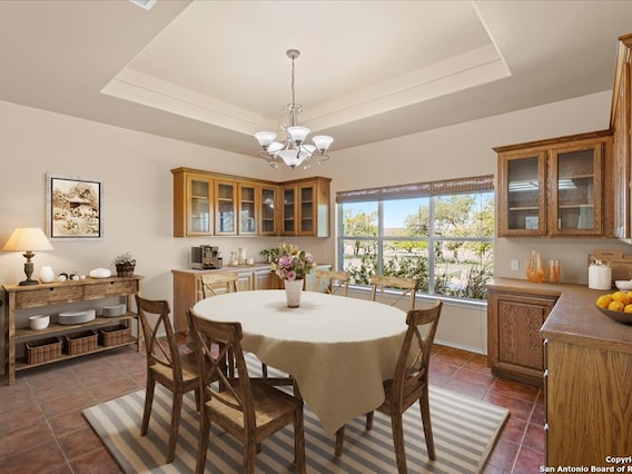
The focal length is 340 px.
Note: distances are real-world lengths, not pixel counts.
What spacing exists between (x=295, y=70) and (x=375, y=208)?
2.31 m

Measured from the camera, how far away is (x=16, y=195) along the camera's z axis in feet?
11.0

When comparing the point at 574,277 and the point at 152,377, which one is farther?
the point at 574,277

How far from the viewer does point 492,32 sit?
2.27 meters

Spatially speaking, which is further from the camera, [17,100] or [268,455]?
[17,100]

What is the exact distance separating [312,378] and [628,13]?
9.20 ft

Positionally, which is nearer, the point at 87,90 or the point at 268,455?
the point at 268,455

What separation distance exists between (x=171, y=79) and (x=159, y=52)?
1.66 feet

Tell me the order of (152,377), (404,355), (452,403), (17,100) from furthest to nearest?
(17,100)
(452,403)
(152,377)
(404,355)

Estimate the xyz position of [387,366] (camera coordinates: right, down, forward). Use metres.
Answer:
(0.40, 0.72, 1.89)

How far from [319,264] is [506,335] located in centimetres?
282

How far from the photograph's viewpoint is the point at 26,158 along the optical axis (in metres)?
3.41

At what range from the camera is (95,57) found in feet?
8.26

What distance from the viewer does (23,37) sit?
7.43ft

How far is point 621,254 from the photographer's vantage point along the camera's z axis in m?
2.96

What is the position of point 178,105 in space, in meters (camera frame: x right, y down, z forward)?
(-1.48, -1.42, 3.62)

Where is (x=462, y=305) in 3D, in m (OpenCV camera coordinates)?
(1.71, 0.80, 3.98)

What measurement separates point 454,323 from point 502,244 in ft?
3.52

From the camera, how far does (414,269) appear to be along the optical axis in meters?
4.52

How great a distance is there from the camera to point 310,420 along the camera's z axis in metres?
2.49

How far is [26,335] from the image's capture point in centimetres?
315

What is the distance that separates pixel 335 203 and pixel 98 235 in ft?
10.4

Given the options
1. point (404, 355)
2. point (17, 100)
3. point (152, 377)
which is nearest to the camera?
point (404, 355)
